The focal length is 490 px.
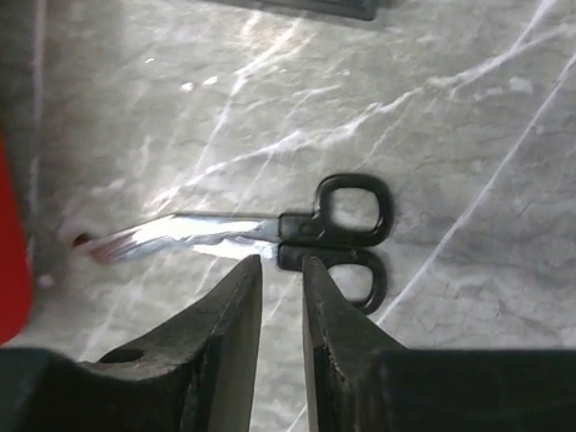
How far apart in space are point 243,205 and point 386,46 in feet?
0.289

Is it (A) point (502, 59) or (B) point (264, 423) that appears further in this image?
(B) point (264, 423)

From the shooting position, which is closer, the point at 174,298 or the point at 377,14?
the point at 377,14

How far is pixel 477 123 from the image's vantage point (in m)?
0.188

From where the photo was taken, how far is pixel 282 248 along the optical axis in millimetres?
216

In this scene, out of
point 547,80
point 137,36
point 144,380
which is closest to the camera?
point 144,380

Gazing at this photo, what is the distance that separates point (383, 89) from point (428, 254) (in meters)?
0.071

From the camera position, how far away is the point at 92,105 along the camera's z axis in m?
0.217

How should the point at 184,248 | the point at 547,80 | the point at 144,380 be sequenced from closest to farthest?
the point at 144,380, the point at 547,80, the point at 184,248

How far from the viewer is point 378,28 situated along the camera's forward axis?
0.611 feet

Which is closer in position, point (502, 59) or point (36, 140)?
point (502, 59)

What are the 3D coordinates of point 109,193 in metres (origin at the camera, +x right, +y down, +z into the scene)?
(-0.081, -0.010, 0.226)

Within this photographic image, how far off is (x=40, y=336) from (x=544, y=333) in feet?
0.786

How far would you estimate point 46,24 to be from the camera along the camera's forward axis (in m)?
0.211

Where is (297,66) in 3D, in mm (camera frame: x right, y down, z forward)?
(4, -60, 196)

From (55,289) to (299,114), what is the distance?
149 mm

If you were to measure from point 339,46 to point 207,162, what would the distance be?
2.89 inches

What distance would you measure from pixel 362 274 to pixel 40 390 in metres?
0.187

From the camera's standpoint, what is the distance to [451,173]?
0.640ft

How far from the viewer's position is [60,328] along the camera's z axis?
0.822 ft

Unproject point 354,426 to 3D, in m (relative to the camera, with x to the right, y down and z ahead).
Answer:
(0.006, 0.018, 0.043)

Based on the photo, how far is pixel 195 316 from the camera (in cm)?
9.6

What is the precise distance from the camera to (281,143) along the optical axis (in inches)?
8.07
